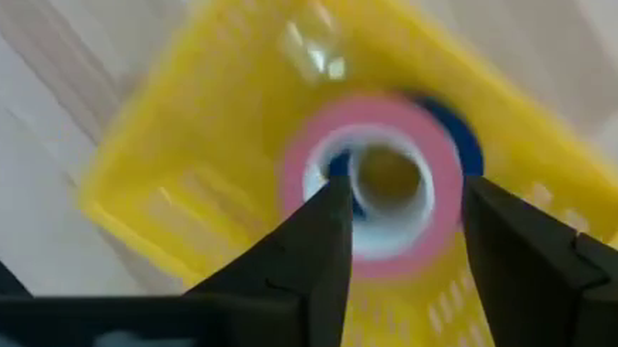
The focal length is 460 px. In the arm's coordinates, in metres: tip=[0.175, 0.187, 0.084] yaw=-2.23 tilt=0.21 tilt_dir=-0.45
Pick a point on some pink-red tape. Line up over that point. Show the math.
Pink-red tape: at (373, 177)
Spot straight below the gripper: (409, 148)
Error right in the image: about -0.014 m
Error up in the image: about -0.018 m
Image right, in the arm's axes = (cos(yaw), sin(yaw)) = (cos(-2.23), sin(-2.23)) = (-0.612, -0.790)
Image up, in the arm's axes = (-sin(yaw), cos(yaw)) = (0.790, -0.612)
Move = error right * image right + error up * image up = -0.014 * (-0.612, -0.790) + (-0.018) * (0.790, -0.612) = (-0.006, 0.022) m
New position = tip + move = (0.175, 0.187) + (-0.006, 0.022) = (0.169, 0.209) m
Length of the move = sqrt((-0.006)^2 + 0.022^2) = 0.023 m
Already lined up (within 0.02 m)? 0.023 >= 0.02, so no
